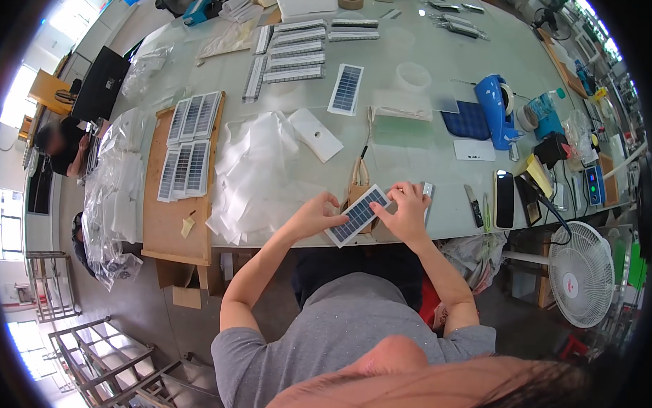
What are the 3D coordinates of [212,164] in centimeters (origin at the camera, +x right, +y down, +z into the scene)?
(-29.6, -10.5, 51.0)

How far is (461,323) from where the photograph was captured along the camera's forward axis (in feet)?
1.041

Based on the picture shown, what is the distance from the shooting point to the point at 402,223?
1.306 feet

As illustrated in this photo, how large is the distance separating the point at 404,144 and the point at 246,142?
38.3cm

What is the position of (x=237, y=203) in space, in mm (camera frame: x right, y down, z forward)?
(-197, -1, 460)

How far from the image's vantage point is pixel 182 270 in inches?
40.58

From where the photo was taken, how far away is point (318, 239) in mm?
498

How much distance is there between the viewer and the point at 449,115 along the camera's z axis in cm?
50.5

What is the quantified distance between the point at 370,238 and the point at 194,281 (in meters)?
1.104

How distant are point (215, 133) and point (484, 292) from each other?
1.797 meters

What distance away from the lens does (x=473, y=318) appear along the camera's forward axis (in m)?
0.321

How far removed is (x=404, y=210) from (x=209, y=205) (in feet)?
1.502

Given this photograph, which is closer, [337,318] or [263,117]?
[337,318]

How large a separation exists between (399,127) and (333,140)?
0.575 ft

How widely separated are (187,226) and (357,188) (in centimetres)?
44.7

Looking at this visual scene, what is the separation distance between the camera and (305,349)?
0.233m

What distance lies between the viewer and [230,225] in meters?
0.456

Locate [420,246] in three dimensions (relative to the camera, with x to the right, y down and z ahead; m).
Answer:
(0.182, 0.082, 0.388)

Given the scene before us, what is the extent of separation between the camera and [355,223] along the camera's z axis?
449mm

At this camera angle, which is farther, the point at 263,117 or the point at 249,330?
the point at 263,117
